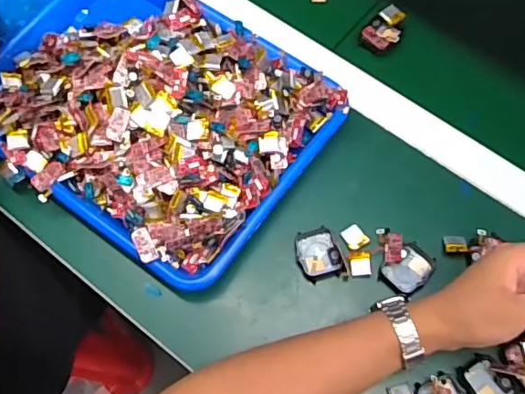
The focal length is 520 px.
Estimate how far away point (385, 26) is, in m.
0.547
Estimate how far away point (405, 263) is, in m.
0.464
